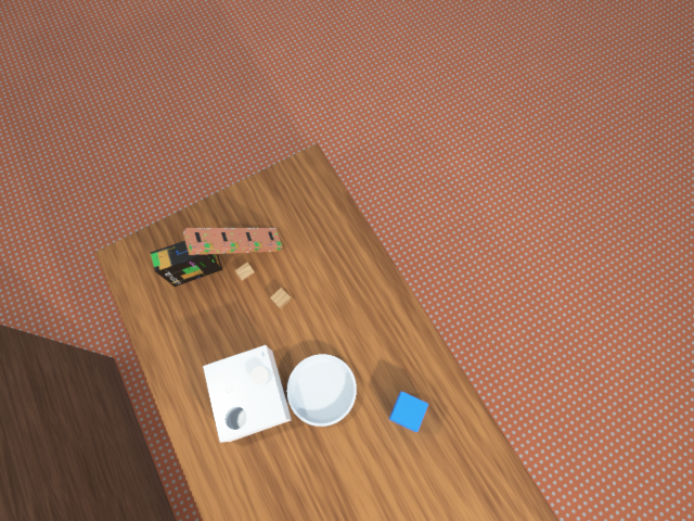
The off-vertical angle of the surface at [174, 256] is 90°.
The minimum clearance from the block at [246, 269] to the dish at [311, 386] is 8.2 inches.
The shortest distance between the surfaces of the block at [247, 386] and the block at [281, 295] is 3.2 inches.
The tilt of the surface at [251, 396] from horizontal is 0°.
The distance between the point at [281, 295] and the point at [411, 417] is 12.9 inches.
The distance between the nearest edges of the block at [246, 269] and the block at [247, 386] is 6.1 inches.
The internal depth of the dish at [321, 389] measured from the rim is 0.8 inches.
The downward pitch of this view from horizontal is 70°.
